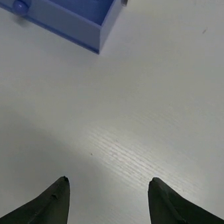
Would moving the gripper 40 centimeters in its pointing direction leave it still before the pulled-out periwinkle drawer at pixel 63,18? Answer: No
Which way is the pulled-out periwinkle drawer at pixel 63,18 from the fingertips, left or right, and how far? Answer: 5.6 centimeters to the left
